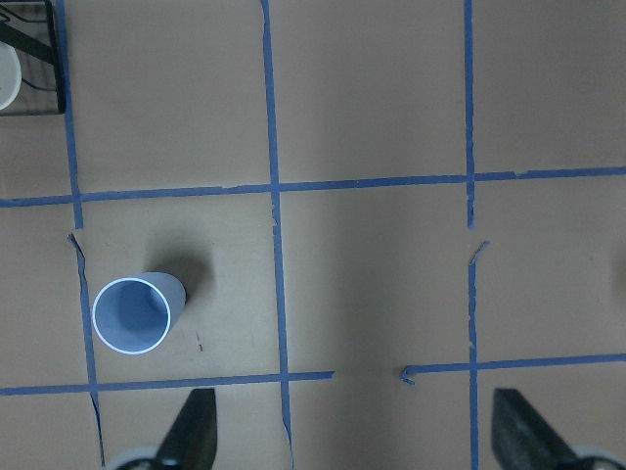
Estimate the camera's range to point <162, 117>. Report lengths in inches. 21 inches
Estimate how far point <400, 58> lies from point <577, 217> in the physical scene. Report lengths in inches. 12 inches
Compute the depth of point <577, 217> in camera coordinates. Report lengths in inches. 22 inches
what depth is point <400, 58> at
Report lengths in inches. 21 inches
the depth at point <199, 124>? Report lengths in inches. 21 inches
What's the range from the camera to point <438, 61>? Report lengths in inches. 21 inches
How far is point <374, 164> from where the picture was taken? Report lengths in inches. 22 inches
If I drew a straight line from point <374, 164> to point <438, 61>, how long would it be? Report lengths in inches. 6 inches
